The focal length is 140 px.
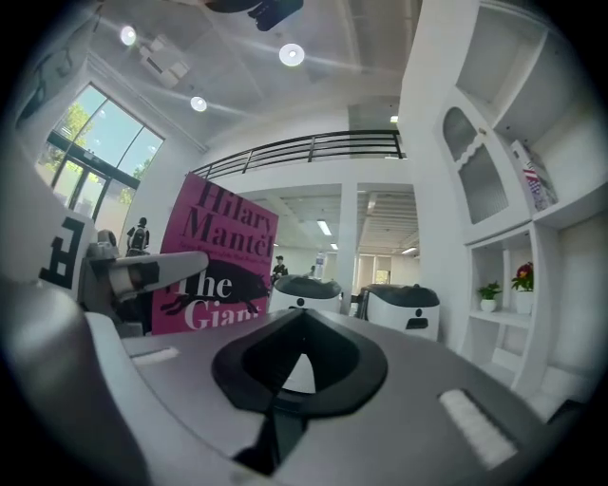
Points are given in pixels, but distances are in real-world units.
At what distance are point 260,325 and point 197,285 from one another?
0.12 metres

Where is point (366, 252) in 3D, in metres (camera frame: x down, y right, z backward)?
(0.639, 2.594, -5.976)

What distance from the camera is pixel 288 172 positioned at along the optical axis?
225.2 centimetres

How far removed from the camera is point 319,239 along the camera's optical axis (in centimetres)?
498.8

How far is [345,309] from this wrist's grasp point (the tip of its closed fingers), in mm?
1666

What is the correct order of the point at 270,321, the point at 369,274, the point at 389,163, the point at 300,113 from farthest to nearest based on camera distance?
1. the point at 369,274
2. the point at 300,113
3. the point at 389,163
4. the point at 270,321

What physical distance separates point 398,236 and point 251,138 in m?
5.16

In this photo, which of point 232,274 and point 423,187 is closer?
point 232,274

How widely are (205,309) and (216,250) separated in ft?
0.25

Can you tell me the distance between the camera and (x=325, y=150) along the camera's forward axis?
234.6 centimetres

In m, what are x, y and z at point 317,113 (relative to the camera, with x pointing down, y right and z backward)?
(-3.045, 0.262, -2.817)

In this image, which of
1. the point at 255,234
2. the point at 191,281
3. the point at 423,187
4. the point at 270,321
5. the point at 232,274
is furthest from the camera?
the point at 423,187

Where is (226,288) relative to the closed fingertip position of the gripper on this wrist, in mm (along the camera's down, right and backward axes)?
(13, -99, -62)

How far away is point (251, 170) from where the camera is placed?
9.257ft

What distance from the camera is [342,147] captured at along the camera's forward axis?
2.26m

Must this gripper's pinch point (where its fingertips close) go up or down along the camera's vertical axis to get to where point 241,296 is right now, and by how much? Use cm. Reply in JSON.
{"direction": "down", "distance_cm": 3.0}

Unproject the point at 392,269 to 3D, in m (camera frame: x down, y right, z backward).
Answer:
(1.304, 3.636, -5.463)

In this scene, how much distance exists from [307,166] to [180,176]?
4578mm

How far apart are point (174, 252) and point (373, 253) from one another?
654.4 centimetres

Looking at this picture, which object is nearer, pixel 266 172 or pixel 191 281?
pixel 191 281

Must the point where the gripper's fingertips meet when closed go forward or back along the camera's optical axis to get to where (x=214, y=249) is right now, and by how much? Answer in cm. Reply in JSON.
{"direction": "forward", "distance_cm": 5.4}

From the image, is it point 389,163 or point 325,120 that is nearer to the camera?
point 389,163

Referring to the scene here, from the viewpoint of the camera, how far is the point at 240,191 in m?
2.56

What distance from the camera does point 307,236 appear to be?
4755mm

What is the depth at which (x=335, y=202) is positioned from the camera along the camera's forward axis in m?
2.80

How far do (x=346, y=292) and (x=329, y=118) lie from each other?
3584mm

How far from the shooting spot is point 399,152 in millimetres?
1873
